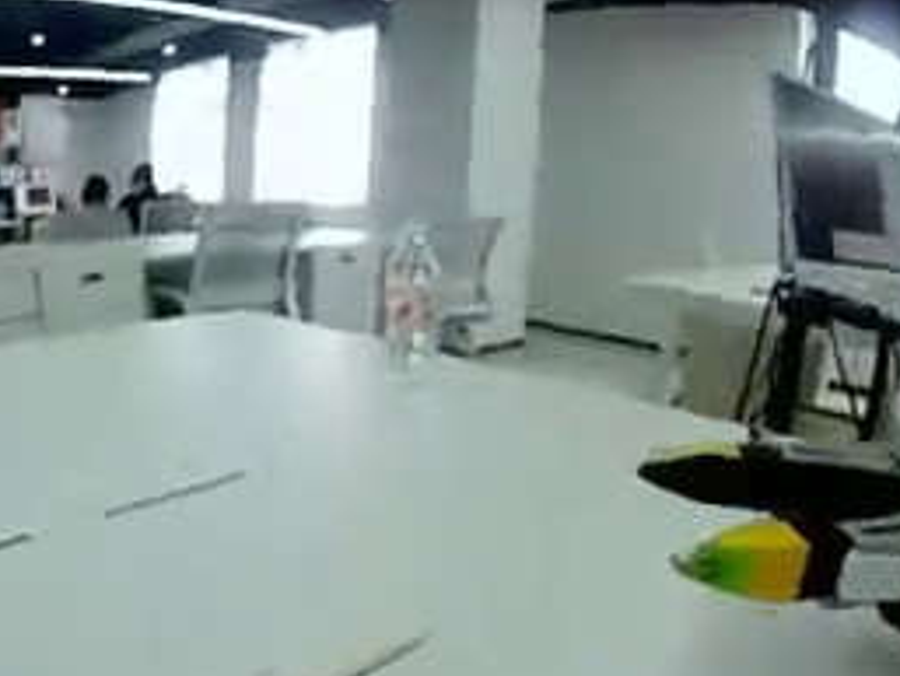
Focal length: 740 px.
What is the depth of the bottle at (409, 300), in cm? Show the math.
Real span ≈ 16.9 cm
Edge pixels: (409, 229), (409, 369)
Span in pixels = 369 - 229 = 140 px
Distance = focal length · real span / span in pixels = 740 · 16.9 / 140 = 89.3 cm
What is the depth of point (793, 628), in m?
0.370
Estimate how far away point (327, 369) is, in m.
1.009
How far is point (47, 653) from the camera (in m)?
0.314
